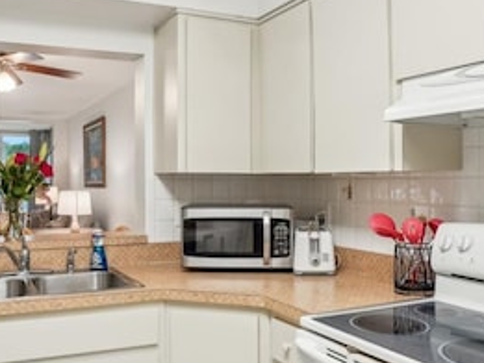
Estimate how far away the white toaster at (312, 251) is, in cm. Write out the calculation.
Opposite edges: (315, 228), (315, 275)
True size ≈ 19.1 cm
Size in pixels = 275 - 228 = 47 px
Focal length ≈ 550 px
Distance = focal length × true size / size in pixels = 550 × 19.1 / 47 = 223.5 cm
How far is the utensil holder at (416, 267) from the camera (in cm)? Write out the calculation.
Opposite edges: (413, 243), (413, 293)
True size ≈ 17.4 cm
Size in pixels = 293 - 243 = 50 px
Distance = focal length × true size / size in pixels = 550 × 17.4 / 50 = 191.4 cm
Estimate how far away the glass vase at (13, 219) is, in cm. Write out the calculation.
Opposite edges: (15, 198), (15, 241)
True size ≈ 18.2 cm
Size in pixels = 241 - 198 = 43 px
Distance = focal length × true size / size in pixels = 550 × 18.2 / 43 = 232.8 cm
